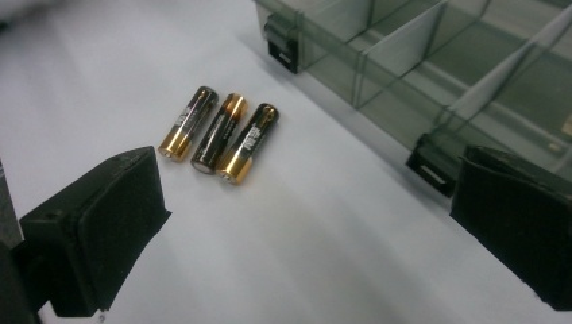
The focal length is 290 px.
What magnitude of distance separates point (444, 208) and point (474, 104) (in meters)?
0.054

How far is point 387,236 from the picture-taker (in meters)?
0.137

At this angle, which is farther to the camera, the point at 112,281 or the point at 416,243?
the point at 416,243

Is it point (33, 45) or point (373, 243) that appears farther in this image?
point (33, 45)

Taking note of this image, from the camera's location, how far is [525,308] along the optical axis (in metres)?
0.117

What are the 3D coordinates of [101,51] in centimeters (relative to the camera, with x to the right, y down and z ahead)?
(-14.3, -8.6, 22.7)

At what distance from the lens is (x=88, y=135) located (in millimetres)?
185

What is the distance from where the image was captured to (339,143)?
0.166 m

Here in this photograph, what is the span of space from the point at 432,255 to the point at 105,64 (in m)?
0.248

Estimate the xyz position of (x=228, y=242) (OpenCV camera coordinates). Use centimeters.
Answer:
(-2.8, 3.9, 14.3)

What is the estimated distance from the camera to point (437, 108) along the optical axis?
0.405 feet

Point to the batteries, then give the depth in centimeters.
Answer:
(220, 138), 16.3 centimeters

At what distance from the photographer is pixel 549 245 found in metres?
0.063

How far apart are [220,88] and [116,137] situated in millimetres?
72

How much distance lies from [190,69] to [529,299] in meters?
0.225

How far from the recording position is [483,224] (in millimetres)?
80

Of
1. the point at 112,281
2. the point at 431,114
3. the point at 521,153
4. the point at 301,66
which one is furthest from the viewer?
the point at 301,66

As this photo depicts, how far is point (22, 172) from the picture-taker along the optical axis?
174mm
